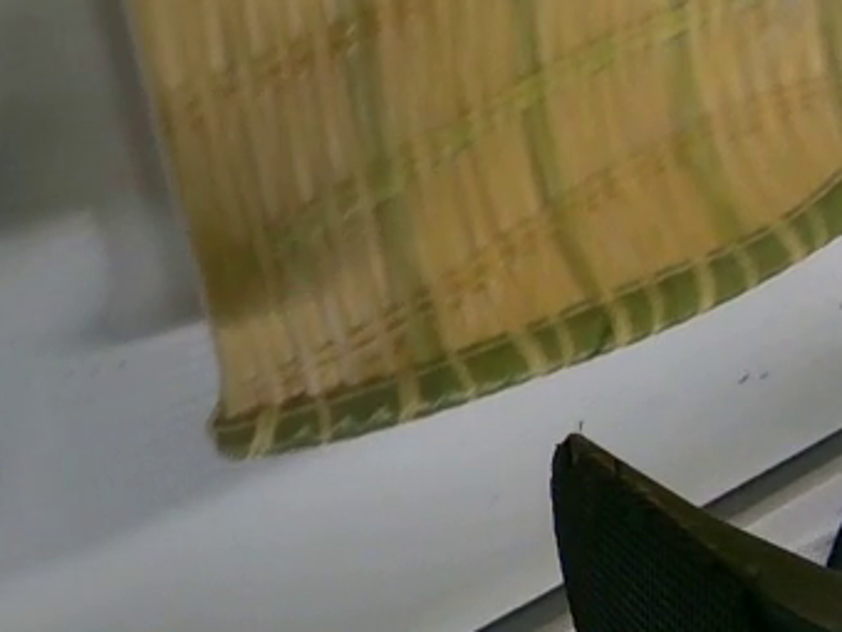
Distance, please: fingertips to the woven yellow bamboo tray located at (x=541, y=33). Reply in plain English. Straight-line range from the fingertips to the woven yellow bamboo tray located at (x=541, y=33): 0.097 m.
